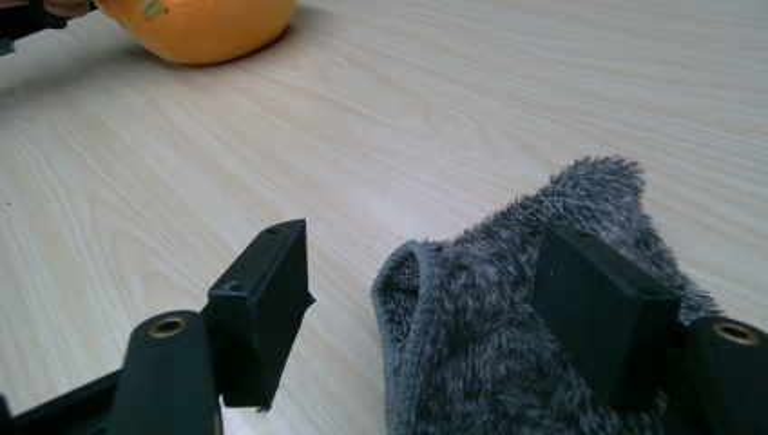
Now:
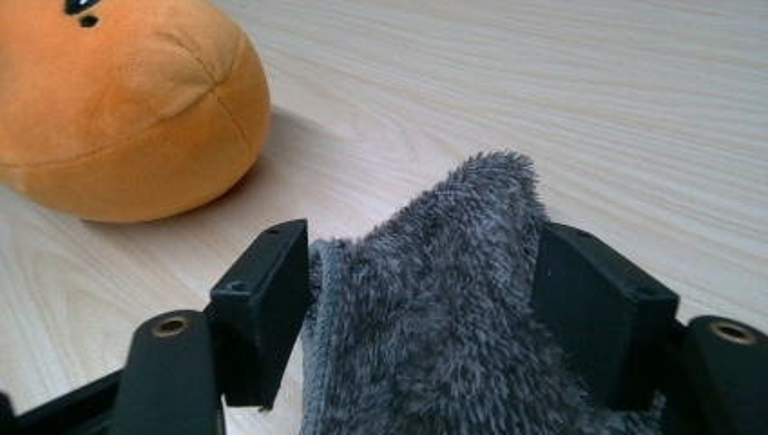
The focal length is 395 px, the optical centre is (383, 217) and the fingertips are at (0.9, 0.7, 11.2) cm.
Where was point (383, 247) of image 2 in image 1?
[477, 253]
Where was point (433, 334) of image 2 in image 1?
[548, 355]
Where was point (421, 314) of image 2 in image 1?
[523, 329]
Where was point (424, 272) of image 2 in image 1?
[518, 282]
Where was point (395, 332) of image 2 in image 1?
[491, 346]
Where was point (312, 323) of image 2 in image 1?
[396, 329]
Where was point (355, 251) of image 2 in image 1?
[453, 255]
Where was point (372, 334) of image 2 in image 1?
[465, 346]
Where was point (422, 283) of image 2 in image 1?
[517, 294]
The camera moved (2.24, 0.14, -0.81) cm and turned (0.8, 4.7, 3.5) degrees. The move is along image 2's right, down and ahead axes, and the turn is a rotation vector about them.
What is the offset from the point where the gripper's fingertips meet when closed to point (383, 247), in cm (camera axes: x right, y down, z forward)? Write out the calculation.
Match in image 1: (477, 253)
Lens distortion: small
Without the rotation = (477, 253) rotated by (-0.8, -4.7, -3.5) degrees = (446, 253)
Parallax in x = 446 − 383 = 63 px
Pixels from centre = 446 − 383 = 63 px
Depth = (focal length × move right − pixels from centre × move ahead) ÷ parallax = (395 × 2.24 − 63 × (-0.81)) ÷ 63 = (884.8 − (-51.03)) ÷ 63 = 935.83 ÷ 63 = 14.9 cm
Right of the camera = (x − centre x) × depth ÷ focal length = (383 − 383) × 14.9 ÷ 395 = 0.0 cm
Down from the camera = (y − centre y) × depth ÷ focal length = (247 − 217) × 14.9 ÷ 395 = 1.1 cm
From the fingertips = (right, down, depth) − fingertips = (0.0, 1.1, 14.9) − (0.9, 0.7, 11.2) = (-0.9, 0.4, 3.7) cm
Would the fingertips close on that exact spot? no
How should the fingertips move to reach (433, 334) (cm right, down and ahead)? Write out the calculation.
Match in image 1: (548, 355)
Lens distortion: small
Without the rotation = (548, 355) rotated by (-0.8, -4.7, -3.5) degrees = (520, 348)
Parallax in x = 520 − 433 = 87 px
Pixels from centre = 520 − 383 = 137 px
Depth = (focal length × move right − pixels from centre × move ahead) ÷ parallax = (395 × 2.24 − 137 × (-0.81)) ÷ 87 = (884.8 − (-110.97)) ÷ 87 = 995.77 ÷ 87 = 11.4 cm
Right of the camera = (x − centre x) × depth ÷ focal length = (433 − 383) × 11.4 ÷ 395 = 1.4 cm
Down from the camera = (y − centre y) × depth ÷ focal length = (334 − 217) × 11.4 ÷ 395 = 3.4 cm
From the fingertips = (right, down, depth) − fingertips = (1.4, 3.4, 11.4) − (0.9, 0.7, 11.2) = (0.5, 2.7, 0.2) cm
Would the fingertips close on that exact spot? no
